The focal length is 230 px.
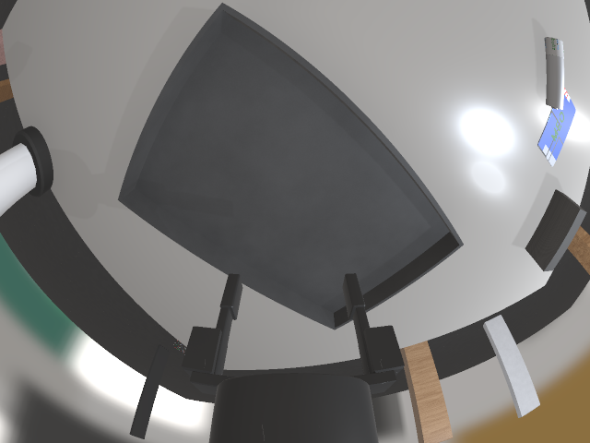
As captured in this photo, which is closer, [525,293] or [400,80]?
[400,80]

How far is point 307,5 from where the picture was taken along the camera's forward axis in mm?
104

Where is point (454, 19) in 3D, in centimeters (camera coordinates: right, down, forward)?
(11.6, -14.6, 9.5)

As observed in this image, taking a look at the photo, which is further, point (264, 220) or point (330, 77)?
point (264, 220)

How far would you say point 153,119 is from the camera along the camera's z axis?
126mm

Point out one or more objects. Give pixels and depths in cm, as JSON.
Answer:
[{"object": "tray", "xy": [281, 177], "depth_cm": 17.1}, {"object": "block", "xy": [550, 231], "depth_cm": 16.6}]

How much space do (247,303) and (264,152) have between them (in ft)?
0.594

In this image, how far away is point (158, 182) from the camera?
0.173 m

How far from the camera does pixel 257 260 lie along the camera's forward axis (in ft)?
0.715

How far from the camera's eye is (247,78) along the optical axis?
13.1cm

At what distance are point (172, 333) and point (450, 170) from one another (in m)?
0.445

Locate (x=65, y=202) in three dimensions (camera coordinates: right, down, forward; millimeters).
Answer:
(-284, -23, 188)

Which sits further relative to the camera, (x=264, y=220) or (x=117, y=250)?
(x=117, y=250)

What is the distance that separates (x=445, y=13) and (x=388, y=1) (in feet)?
0.151

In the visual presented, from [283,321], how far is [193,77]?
280 millimetres

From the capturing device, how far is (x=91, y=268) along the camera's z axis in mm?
1400

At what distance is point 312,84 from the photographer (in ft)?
0.435

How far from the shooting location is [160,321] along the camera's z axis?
30.9cm
